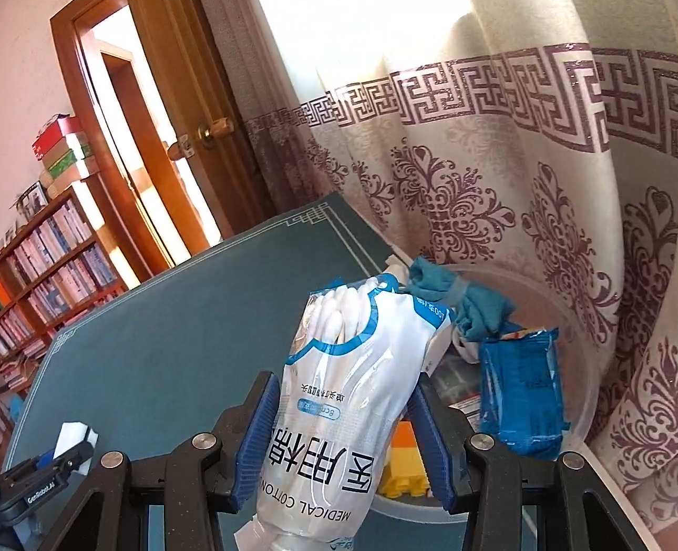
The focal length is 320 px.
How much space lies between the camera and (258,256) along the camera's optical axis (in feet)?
1.69

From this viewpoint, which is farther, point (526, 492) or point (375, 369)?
point (375, 369)

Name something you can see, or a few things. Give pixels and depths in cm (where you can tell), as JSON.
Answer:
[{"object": "blue packet", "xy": [519, 390], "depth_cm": 16.0}, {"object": "teal cloth", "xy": [466, 301], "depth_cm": 24.0}, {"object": "patterned curtain", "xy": [524, 175]}, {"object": "yellow block", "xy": [406, 464], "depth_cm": 15.8}, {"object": "clear plastic bin", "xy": [579, 359]}]

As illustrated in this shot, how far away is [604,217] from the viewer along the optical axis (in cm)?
11.4

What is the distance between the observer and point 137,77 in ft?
6.05

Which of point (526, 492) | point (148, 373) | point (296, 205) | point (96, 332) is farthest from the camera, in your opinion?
point (296, 205)

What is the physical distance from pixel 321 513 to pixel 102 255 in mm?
1598

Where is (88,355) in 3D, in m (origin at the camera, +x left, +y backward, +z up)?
(0.453, -0.442, -0.136)

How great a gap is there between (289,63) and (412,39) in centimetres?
39.2

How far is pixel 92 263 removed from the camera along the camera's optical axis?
4.031 feet

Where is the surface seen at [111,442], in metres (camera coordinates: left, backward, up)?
(0.266, -0.269, -0.189)

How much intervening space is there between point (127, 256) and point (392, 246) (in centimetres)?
142.2

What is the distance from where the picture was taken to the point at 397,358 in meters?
0.10

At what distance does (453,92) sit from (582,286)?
17.7 centimetres

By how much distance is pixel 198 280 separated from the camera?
0.52 m

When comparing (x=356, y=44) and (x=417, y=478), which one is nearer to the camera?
(x=417, y=478)

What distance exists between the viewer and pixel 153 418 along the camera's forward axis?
0.947 ft

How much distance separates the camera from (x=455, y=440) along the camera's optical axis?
7.5 cm
